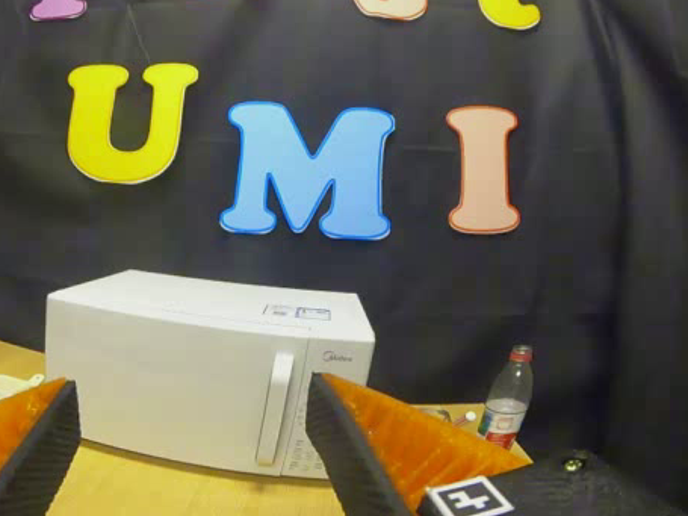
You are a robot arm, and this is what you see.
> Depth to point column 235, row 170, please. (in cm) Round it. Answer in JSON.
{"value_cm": 100}
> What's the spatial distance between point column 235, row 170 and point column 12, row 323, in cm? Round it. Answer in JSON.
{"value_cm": 66}
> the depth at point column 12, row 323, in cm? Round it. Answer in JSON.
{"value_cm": 95}
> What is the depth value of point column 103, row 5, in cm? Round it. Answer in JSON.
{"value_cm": 96}
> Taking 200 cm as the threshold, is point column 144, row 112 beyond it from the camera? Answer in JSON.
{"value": false}
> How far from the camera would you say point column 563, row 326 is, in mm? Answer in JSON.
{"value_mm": 1021}
